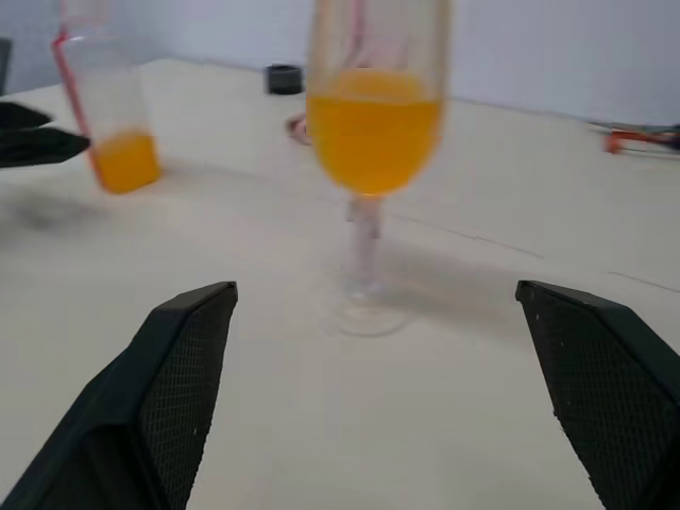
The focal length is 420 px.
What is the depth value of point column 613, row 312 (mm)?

~75 mm

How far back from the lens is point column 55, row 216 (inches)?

~14.2 in

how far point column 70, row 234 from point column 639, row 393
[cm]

~38.2 cm

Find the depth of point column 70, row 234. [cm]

~33.9 cm

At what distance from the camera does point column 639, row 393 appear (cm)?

~6.3 cm

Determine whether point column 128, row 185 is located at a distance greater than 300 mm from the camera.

Yes

